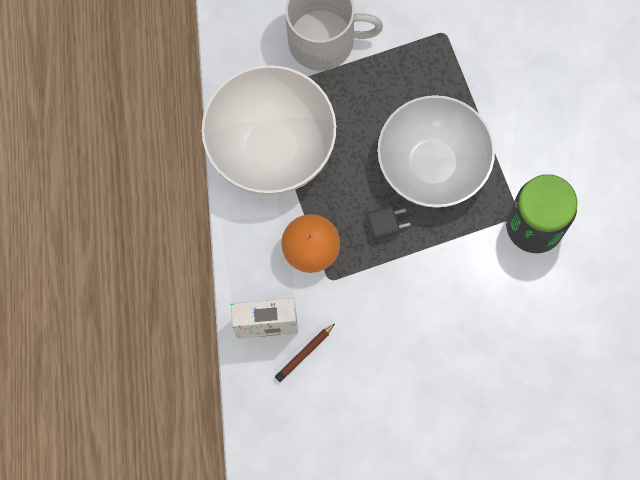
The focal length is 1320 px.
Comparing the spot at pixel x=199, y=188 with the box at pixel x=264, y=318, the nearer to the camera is the box at pixel x=264, y=318.
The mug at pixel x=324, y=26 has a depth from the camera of 1.73 meters.
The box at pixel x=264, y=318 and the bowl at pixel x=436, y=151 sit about 0.32 meters from each other.
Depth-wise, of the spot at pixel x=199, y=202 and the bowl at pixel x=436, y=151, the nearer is the bowl at pixel x=436, y=151.
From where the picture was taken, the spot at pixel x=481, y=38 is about 1.72 meters away.
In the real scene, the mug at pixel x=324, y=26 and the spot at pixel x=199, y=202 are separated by 0.82 meters, point to point.
